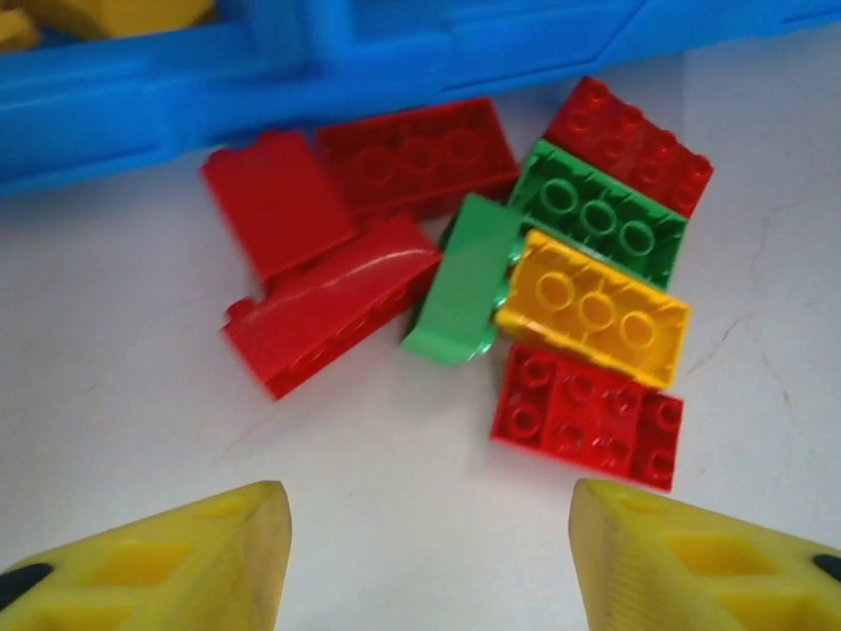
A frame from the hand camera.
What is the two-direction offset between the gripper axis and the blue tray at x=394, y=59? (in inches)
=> Left 0.4 inches, up 2.9 inches
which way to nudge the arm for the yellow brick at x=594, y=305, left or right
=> Right
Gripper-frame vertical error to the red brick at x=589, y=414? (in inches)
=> Down 1.1 inches
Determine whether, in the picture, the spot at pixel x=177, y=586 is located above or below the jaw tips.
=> Below
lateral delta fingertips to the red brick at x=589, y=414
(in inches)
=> Right 2.0 inches
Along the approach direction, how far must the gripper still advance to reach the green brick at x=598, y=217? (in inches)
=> 4.5 inches
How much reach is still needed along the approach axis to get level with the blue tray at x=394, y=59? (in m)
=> 0.096 meters
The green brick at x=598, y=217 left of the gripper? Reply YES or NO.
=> NO
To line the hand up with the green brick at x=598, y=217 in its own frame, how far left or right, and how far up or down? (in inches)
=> Right 2.4 inches, up 0.9 inches
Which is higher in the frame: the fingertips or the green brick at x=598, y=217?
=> The green brick at x=598, y=217
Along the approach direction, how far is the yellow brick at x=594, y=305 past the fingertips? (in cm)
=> 9.0 centimeters
